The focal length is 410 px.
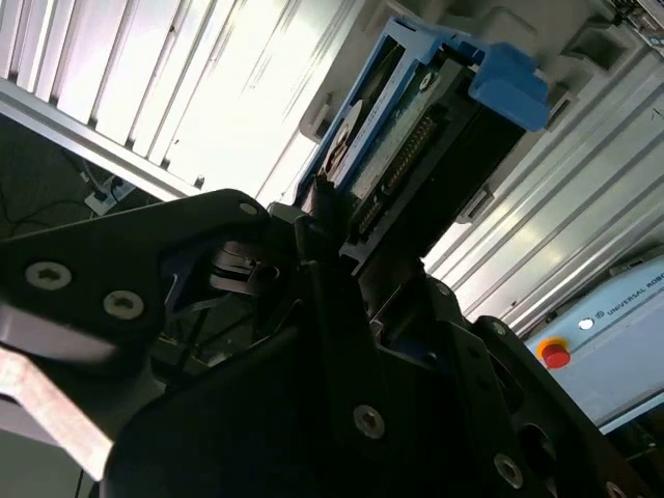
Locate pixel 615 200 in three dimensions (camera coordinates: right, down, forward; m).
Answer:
(0.306, -0.050, 0.436)

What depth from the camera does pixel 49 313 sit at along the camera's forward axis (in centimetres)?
6.1

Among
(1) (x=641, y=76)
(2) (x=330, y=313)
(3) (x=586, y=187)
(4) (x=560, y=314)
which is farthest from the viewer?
(4) (x=560, y=314)

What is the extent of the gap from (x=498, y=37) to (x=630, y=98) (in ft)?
0.78

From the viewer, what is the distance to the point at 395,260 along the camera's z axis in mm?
124

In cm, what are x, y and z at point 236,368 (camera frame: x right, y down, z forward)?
(-1.6, 2.1, 7.1)

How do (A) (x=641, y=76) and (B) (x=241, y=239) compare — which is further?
(A) (x=641, y=76)

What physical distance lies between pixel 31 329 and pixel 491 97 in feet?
0.34

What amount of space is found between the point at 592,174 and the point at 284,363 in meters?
0.46

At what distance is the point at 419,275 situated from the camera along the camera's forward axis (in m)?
0.13

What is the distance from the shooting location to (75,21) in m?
0.37

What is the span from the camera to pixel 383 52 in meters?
0.17

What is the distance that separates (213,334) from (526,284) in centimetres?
115.6

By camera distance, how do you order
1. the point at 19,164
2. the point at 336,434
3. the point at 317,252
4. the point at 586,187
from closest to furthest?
the point at 336,434 → the point at 317,252 → the point at 586,187 → the point at 19,164

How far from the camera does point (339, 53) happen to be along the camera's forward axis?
1.215 ft

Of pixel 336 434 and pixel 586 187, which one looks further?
pixel 586 187

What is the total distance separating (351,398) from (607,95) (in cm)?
43.8

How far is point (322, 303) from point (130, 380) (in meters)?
0.04

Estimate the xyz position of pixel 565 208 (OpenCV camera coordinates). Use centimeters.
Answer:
(25.6, -4.2, 44.3)

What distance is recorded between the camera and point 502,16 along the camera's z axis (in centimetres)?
22.8

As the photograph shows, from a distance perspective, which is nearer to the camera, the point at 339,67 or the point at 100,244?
the point at 100,244

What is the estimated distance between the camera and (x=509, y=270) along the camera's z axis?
1.610 feet

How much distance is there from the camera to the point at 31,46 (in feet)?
1.26
